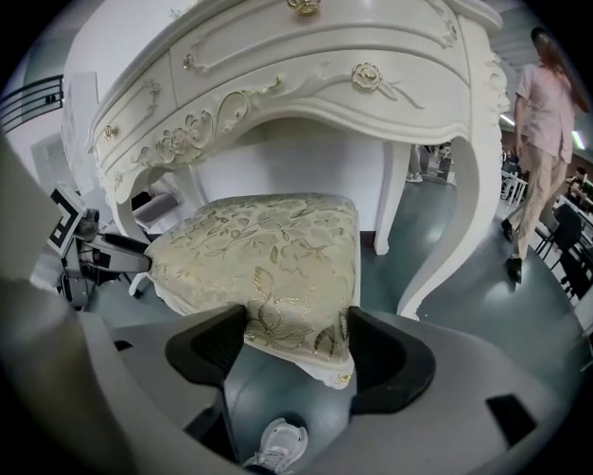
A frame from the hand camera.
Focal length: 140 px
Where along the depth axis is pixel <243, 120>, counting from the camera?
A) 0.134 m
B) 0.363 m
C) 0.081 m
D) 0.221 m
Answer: A)
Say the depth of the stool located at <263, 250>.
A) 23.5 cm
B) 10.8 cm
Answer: B)
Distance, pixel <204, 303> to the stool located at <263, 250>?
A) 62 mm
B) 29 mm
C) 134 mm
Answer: A)
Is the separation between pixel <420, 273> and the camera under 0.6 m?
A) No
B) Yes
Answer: B)
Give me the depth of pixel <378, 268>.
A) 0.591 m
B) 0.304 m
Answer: A)
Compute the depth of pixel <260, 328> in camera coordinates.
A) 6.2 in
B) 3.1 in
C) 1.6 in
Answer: B)
